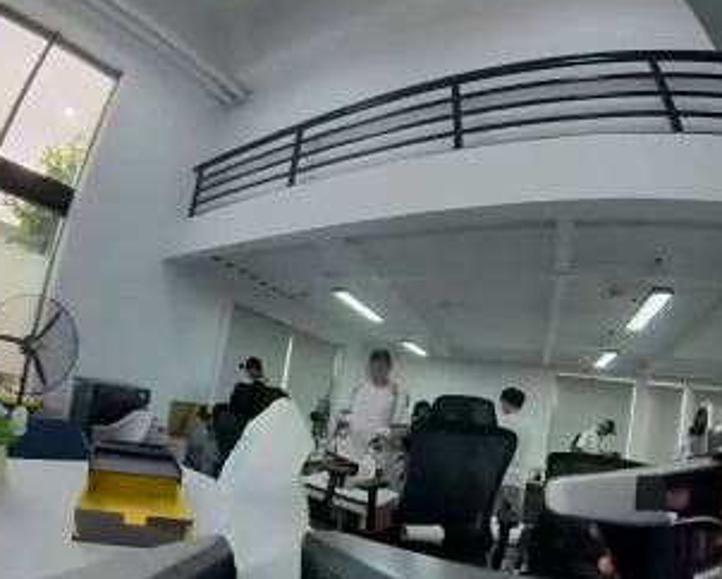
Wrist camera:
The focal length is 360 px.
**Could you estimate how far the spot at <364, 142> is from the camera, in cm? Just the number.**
330.3

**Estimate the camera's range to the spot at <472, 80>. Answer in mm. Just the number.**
2937

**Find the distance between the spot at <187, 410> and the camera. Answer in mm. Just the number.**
3901

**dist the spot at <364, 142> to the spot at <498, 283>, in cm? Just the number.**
201.2

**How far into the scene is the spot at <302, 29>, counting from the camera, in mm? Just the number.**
4087

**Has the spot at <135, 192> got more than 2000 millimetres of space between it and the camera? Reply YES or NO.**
YES

